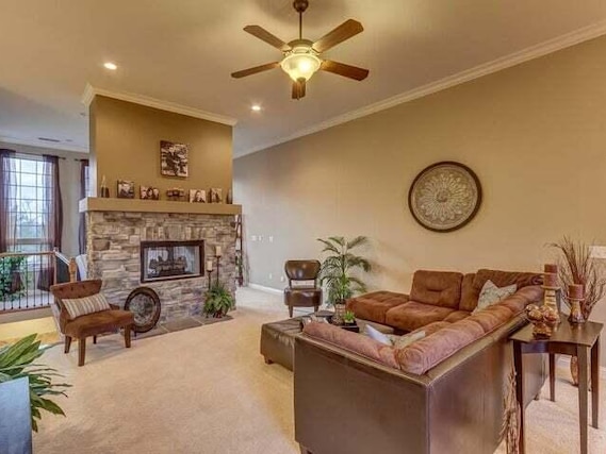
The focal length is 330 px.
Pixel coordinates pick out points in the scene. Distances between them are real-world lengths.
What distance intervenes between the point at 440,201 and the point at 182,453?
4057 mm

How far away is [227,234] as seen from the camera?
19.4 feet

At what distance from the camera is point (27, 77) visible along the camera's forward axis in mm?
4108

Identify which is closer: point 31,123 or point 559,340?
point 559,340

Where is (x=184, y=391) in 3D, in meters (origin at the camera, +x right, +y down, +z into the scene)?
(-1.09, 1.52, 2.99)

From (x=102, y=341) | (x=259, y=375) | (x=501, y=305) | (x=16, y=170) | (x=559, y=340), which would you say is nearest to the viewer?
(x=559, y=340)

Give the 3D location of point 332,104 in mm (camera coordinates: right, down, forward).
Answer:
(466, -1950, 5277)

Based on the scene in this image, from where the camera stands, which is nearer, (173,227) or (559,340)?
(559,340)

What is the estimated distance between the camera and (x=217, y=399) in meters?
2.87

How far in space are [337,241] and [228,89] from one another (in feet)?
9.71

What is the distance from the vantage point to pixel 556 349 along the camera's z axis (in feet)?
7.17

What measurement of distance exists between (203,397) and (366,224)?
11.9ft

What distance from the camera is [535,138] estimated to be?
3821 millimetres

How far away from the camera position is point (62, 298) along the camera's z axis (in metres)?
3.74

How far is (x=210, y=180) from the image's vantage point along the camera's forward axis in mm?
5717

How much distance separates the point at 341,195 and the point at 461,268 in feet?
7.71

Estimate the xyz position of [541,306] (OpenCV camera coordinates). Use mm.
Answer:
(1626, 547, 2330)

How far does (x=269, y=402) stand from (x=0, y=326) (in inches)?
214

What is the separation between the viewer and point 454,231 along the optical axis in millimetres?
4478

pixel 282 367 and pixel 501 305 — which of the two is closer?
pixel 501 305

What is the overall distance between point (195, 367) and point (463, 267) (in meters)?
3.52

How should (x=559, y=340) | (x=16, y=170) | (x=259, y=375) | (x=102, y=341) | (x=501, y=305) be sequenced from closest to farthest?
(x=559, y=340) < (x=501, y=305) < (x=259, y=375) < (x=102, y=341) < (x=16, y=170)

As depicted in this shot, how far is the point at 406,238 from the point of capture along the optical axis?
500 cm
